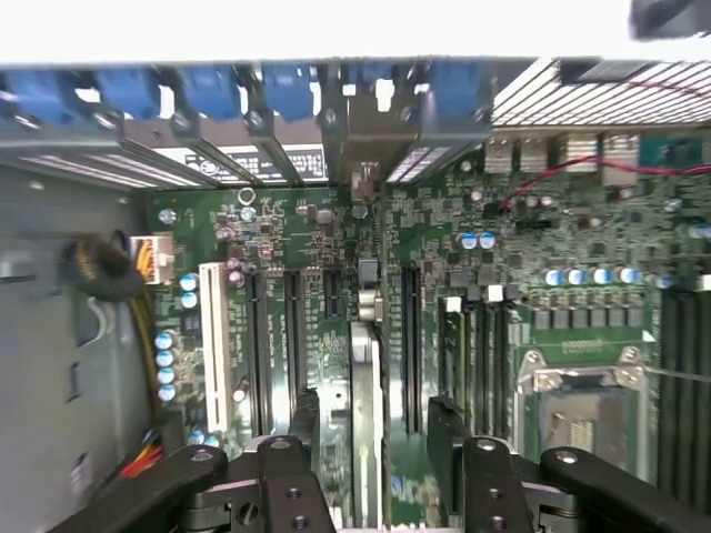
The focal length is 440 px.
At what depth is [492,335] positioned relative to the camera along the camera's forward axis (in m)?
0.236

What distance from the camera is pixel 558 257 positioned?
0.772 ft

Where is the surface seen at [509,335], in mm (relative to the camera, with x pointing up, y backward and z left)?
(-35, -237, -84)

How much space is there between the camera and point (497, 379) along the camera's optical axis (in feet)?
0.781

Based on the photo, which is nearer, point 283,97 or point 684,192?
point 283,97

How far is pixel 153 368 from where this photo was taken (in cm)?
22.8

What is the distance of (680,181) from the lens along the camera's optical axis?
9.27 inches

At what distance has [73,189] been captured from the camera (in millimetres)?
175

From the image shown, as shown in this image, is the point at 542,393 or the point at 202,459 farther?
the point at 542,393

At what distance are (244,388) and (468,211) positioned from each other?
15.1cm

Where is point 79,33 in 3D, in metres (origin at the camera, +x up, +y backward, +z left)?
(0.042, -0.077, 0.049)

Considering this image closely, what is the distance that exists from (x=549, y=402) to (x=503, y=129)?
0.149 meters

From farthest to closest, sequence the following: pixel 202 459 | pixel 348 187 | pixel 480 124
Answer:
pixel 348 187, pixel 480 124, pixel 202 459

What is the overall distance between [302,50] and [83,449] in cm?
18.2

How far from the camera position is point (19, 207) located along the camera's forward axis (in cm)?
14.5

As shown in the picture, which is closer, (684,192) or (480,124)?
(480,124)

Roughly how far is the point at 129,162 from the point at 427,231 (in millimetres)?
143

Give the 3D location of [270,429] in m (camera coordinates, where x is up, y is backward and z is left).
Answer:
(-0.085, -0.234, 0.045)

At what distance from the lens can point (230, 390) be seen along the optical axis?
229 millimetres

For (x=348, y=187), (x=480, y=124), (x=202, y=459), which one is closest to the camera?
(x=202, y=459)

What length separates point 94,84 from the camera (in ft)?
0.370

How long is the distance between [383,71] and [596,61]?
51 mm

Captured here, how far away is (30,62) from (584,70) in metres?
0.110
